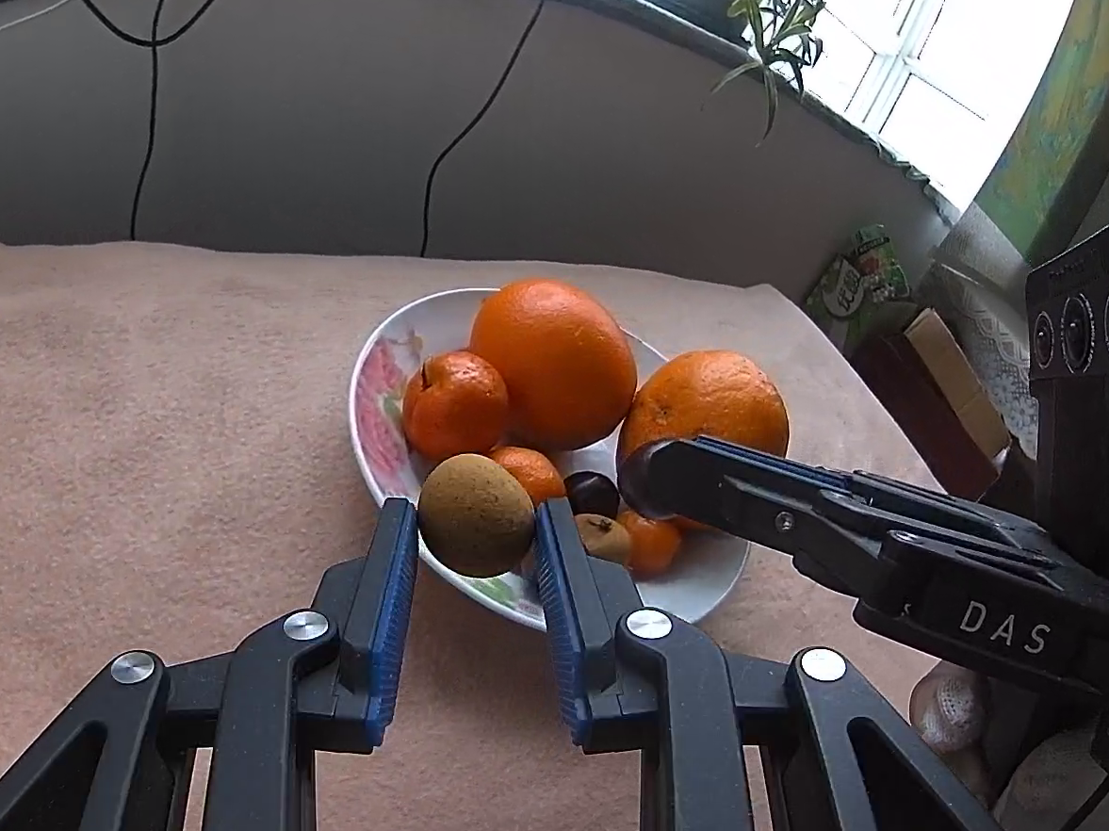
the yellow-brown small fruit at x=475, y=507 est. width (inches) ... 1.0
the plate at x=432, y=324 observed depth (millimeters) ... 258
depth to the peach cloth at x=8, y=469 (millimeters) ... 160
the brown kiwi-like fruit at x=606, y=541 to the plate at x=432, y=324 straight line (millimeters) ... 122
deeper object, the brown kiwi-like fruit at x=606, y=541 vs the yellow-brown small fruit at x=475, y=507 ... brown kiwi-like fruit
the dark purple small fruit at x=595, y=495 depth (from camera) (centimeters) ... 21.3
